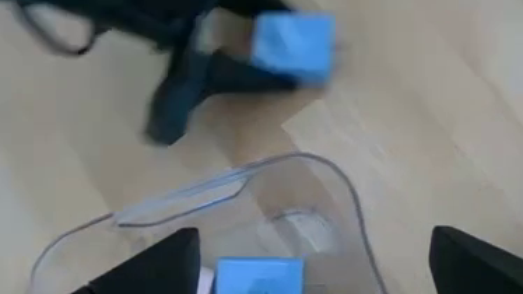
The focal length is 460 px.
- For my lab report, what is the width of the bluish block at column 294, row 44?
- 5.7 centimetres
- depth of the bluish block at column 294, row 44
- 32.5 centimetres
